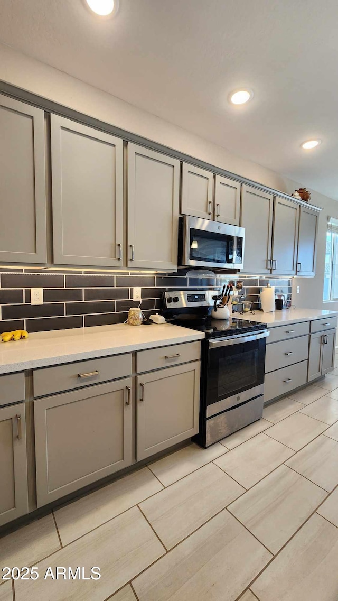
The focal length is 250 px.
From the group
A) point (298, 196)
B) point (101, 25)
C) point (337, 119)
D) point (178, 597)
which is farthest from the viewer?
point (298, 196)

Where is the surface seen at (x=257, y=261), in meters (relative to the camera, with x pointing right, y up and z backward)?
(1.02, 0.44, -2.84)

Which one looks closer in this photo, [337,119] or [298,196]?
[337,119]

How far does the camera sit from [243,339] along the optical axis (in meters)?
2.02

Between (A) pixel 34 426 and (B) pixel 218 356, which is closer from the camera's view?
(A) pixel 34 426

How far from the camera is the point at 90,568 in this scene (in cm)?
114

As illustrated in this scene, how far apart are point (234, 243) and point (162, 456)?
1940 millimetres

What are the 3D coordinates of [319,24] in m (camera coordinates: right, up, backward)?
(0.80, 1.47, -1.31)

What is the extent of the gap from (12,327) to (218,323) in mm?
1558

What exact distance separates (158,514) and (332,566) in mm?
875

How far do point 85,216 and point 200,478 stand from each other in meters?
1.92

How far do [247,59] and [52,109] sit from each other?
48.5 inches

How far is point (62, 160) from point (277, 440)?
2.64 metres

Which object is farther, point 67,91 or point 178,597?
point 67,91

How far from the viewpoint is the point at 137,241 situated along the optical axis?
1878mm

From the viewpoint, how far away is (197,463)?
1.80 metres

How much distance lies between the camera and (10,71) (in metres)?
1.50

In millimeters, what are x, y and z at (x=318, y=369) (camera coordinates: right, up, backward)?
(1899, -881, -3145)

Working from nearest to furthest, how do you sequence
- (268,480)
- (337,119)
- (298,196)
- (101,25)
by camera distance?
(101,25), (268,480), (337,119), (298,196)

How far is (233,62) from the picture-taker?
5.08 feet

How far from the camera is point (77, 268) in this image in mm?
1696

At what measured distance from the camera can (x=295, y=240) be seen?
3252 millimetres

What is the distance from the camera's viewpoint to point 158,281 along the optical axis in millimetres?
2336
